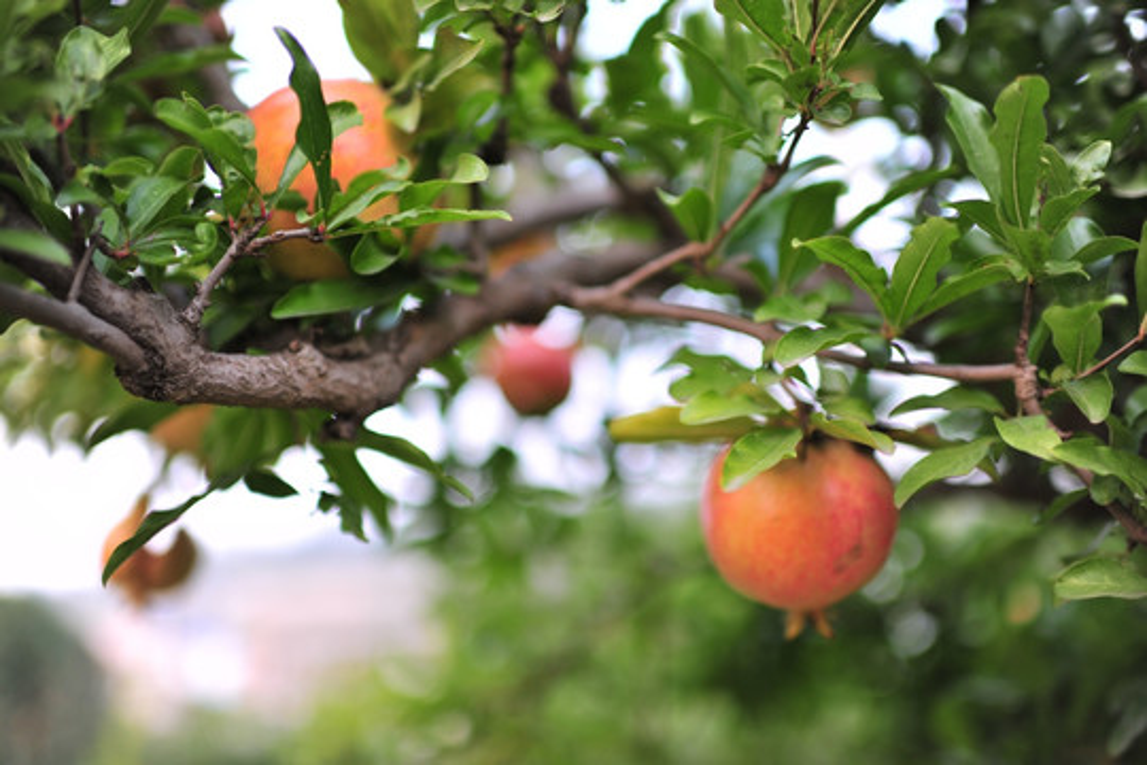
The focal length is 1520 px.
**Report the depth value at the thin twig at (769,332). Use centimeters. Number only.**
65.4

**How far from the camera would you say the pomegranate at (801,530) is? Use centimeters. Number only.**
63.7

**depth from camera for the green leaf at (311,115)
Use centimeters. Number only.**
56.7

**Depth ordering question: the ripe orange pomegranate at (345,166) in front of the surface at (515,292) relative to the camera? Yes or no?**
Yes

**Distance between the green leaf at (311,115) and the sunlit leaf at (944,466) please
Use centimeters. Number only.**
27.5

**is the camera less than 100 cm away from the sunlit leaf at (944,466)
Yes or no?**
Yes

